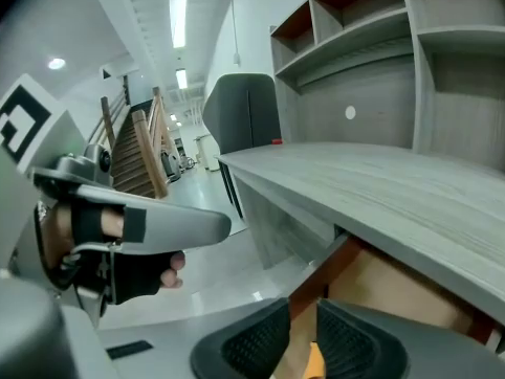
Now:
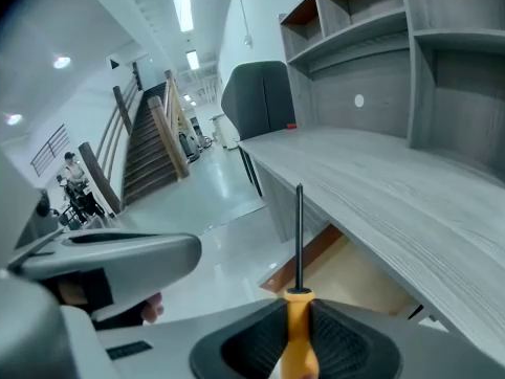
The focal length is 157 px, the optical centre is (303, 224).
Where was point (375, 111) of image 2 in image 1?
[368, 122]
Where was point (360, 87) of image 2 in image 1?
[352, 98]
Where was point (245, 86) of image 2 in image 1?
[229, 97]
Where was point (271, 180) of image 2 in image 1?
[254, 198]
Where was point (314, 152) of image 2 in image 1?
[309, 157]
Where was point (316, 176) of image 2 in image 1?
[323, 177]
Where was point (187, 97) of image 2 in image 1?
[173, 117]
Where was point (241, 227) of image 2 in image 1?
[220, 252]
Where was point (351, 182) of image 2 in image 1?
[376, 182]
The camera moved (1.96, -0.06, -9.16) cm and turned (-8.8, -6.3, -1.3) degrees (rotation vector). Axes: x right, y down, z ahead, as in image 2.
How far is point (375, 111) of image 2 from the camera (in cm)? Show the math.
In image 1: (368, 122)
Lens distortion: too large to triangulate
Estimated depth ≈ 46.8 cm
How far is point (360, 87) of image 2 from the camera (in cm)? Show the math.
In image 1: (352, 98)
Lens distortion: too large to triangulate
Estimated depth ≈ 45.9 cm
